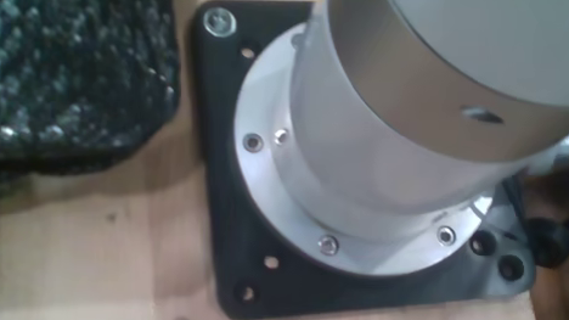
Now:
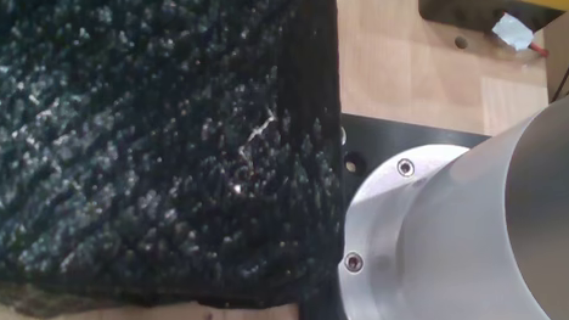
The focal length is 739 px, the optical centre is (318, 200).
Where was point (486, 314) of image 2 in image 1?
[352, 148]
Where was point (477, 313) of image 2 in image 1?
[346, 151]
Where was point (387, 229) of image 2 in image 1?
[282, 103]
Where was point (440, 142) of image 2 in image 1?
hidden
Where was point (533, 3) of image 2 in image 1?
out of view
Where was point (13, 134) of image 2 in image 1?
out of view
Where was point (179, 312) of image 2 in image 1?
[80, 216]
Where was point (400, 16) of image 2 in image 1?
out of view
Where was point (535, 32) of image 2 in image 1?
out of view
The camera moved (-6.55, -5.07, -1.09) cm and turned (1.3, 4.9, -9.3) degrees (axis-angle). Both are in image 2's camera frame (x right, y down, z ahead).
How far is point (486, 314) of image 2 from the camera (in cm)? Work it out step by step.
In image 1: (352, 148)
Lens distortion: small
With the camera's turn undone = (352, 148) rotated by (-1.3, -4.9, 9.3) degrees = (296, 166)
Disparity in x = 296 - 486 = -190 px
Pixels from centre = 296 - 318 = -22 px
Depth = (focal length * move right - pixels from centre * move ahead) / disparity = (739 * (-6.55) - (-22) * (-1.09)) / (-190) = (-4840.45 - 23.98) / (-190) = -4864.43 / (-190) = 25.6 cm
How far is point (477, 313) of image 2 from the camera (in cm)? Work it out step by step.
In image 1: (346, 151)
Lens distortion: small
With the camera's turn undone = (346, 151) rotated by (-1.3, -4.9, 9.3) degrees = (289, 168)
Disparity in x = 289 - 477 = -188 px
Pixels from centre = 289 - 318 = -29 px
Depth = (focal length * move right - pixels from centre * move ahead) / disparity = (739 * (-6.55) - (-29) * (-1.09)) / (-188) = (-4840.45 - 31.61) / (-188) = -4872.06 / (-188) = 25.9 cm
